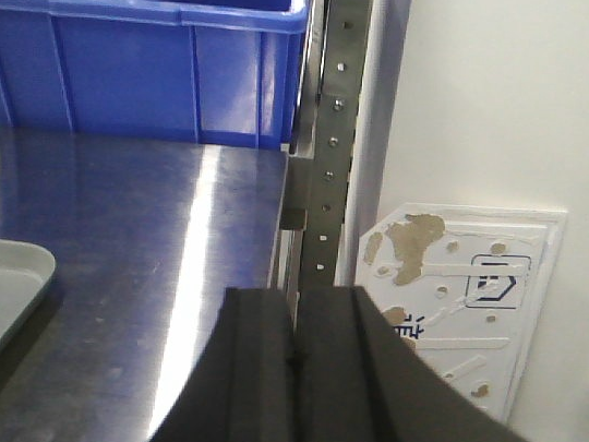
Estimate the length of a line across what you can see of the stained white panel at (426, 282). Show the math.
Actual size ≈ 32.5 cm
Edges: (358, 261), (538, 317)
Size in pixels = sqrt((538 - 358)^2 + (317 - 261)^2) = 189 px
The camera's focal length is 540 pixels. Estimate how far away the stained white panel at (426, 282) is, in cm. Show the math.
Distance = focal length * actual size / size in pixels = 540 * 32.5 / 189 = 92.9 cm
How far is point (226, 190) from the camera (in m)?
0.50
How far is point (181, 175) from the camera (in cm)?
51.4
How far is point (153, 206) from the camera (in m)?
0.46
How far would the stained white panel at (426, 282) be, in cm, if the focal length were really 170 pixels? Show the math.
Distance = focal length * actual size / size in pixels = 170 * 32.5 / 189 = 29.2 cm
